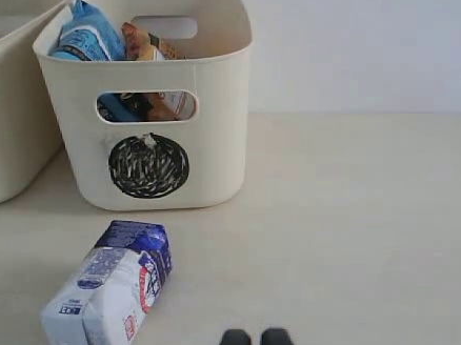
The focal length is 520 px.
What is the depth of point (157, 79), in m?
0.396
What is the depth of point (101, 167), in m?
0.447
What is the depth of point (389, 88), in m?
0.650
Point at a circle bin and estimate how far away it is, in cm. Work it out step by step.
Location: (203, 147)
Edges: (53, 103), (247, 103)
Span in pixels = 247 − 53 = 194 px
Real span ≈ 15.8 cm
Distance from the camera = focal length × real span ÷ span in pixels = 520 × 15.8 ÷ 194 = 42.4 cm
